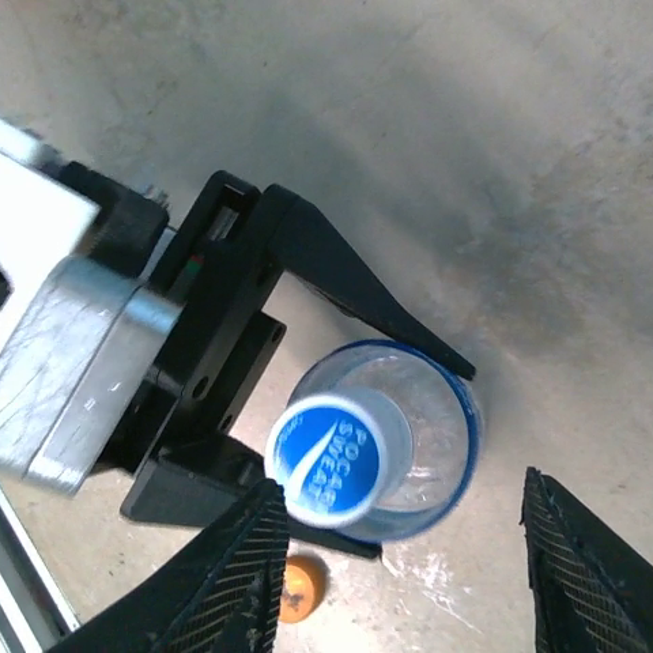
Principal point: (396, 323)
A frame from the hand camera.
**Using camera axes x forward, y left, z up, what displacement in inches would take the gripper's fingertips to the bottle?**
(0.9, 0.3, 0.2)

